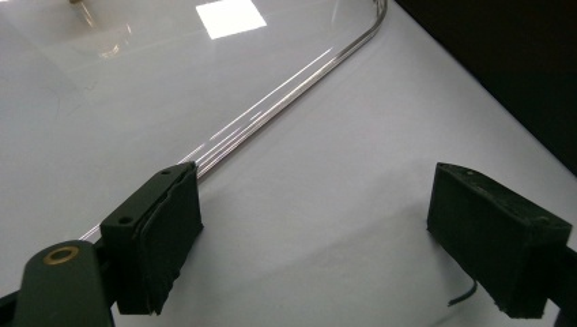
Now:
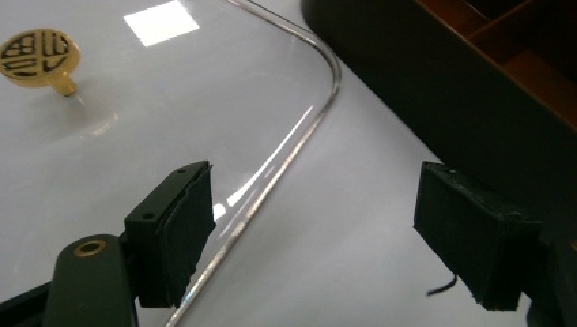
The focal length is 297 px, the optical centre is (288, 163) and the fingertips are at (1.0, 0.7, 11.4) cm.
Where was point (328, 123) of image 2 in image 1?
[361, 59]
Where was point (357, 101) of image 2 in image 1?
[403, 39]
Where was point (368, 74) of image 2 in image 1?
[421, 6]
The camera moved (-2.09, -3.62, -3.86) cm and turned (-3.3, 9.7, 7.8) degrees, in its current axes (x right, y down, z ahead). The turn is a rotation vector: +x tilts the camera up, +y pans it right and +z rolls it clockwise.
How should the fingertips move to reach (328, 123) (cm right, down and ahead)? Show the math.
Same point in image 1: (361, 59)
Lens distortion: small
Without the rotation = (361, 59) rotated by (3.3, -9.7, -7.8) degrees = (295, 36)
Disparity in y = 36 - 123 = -87 px
Pixels from centre = 36 - 163 = -127 px
Depth = (focal length · move down - pixels from centre · move ahead) / disparity = (297 · (-3.62) - (-127) · (-3.86)) / (-87) = (-1075.14 - 490.22) / (-87) = -1565.36 / (-87) = 18.0 cm
Right of the camera = (x - centre x) · depth / focal length = (328 - 288) · 18.0 / 297 = 2.4 cm
Down from the camera = (y - centre y) · depth / focal length = (123 - 163) · 18.0 / 297 = -2.4 cm
Offset = (right, down, depth) - fingertips = (2.4, -2.4, 18.0) - (1.0, 0.7, 11.4) = (1.4, -3.1, 6.6) cm
Would the fingertips close on that exact spot? no
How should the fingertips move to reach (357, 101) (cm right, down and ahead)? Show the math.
Same point in image 1: (403, 39)
Lens distortion: small
Without the rotation = (403, 39) rotated by (3.3, -9.7, -7.8) degrees = (332, 14)
Disparity in y = 14 - 101 = -87 px
Pixels from centre = 14 - 163 = -149 px
Depth = (focal length · move down - pixels from centre · move ahead) / disparity = (297 · (-3.62) - (-149) · (-3.86)) / (-87) = (-1075.14 - 575.14) / (-87) = -1650.28 / (-87) = 19.0 cm
Right of the camera = (x - centre x) · depth / focal length = (357 - 288) · 19.0 / 297 = 4.4 cm
Down from the camera = (y - centre y) · depth / focal length = (101 - 163) · 19.0 / 297 = -4.0 cm
Offset = (right, down, depth) - fingertips = (4.4, -4.0, 19.0) - (1.0, 0.7, 11.4) = (3.4, -4.7, 7.6) cm
Would the fingertips close on that exact spot? no
